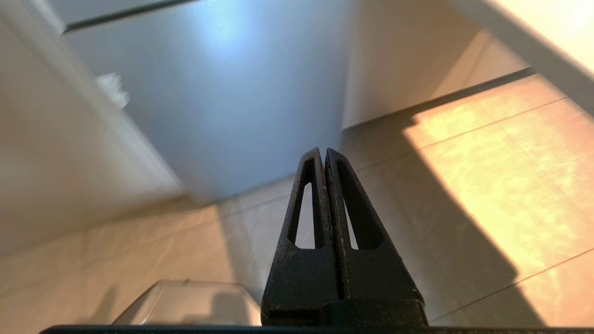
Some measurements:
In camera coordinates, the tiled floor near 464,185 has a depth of 127.1 cm.
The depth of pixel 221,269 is 112.1 cm.
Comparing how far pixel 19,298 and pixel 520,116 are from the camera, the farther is pixel 520,116.
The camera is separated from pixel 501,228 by 118.7 cm.
